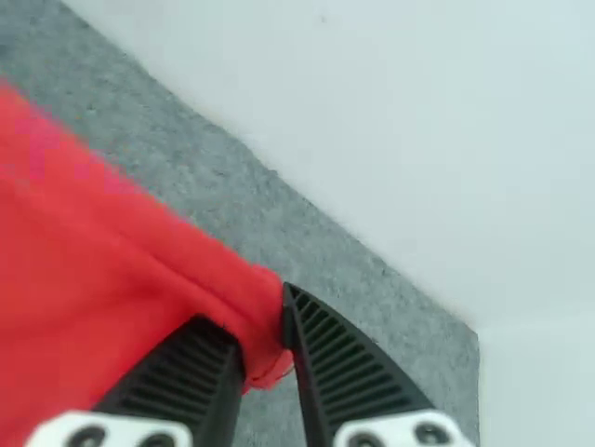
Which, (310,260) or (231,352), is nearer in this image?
(231,352)

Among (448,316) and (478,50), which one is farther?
(448,316)

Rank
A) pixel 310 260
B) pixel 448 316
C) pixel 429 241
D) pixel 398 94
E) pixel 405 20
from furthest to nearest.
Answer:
pixel 448 316 → pixel 429 241 → pixel 310 260 → pixel 398 94 → pixel 405 20

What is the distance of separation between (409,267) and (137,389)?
16.71 inches

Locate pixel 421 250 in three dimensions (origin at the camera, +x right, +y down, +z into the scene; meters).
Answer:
(0.126, 0.030, 0.458)

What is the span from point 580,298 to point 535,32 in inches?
13.43

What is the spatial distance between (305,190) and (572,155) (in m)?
0.227

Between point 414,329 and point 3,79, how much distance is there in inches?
16.79

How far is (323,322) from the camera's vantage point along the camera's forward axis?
0.113 m

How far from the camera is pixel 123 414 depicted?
7.8 cm

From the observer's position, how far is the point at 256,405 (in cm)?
29.5

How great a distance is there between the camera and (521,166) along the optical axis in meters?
0.349

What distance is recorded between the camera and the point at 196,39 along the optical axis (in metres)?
0.314

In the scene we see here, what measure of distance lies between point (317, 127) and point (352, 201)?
9.3 cm

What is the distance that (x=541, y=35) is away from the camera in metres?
0.266

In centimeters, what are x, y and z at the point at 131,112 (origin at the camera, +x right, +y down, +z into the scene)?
(-12.8, -8.2, 30.9)

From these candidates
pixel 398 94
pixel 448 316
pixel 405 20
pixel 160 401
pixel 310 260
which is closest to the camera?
pixel 160 401

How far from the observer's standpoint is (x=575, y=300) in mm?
484

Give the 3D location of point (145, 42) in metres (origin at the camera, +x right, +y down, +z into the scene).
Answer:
(-0.123, -0.139, 0.323)

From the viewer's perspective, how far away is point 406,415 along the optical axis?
0.078 metres

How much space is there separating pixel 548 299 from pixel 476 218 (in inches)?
6.80

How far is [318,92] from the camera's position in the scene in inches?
12.96

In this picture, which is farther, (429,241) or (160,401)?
(429,241)
